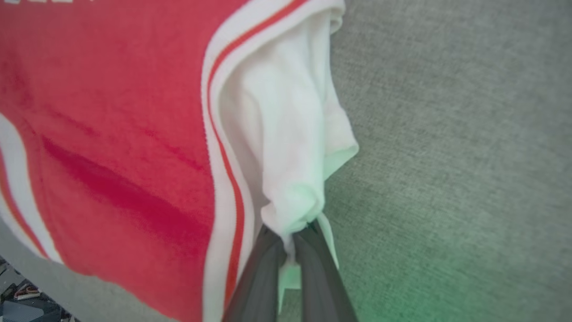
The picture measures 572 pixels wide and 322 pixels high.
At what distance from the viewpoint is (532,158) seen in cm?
7.3

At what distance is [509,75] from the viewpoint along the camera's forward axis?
73mm

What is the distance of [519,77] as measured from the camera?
0.072m

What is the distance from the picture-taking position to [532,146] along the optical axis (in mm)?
73

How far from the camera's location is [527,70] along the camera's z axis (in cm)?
7.0

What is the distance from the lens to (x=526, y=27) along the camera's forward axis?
69 mm
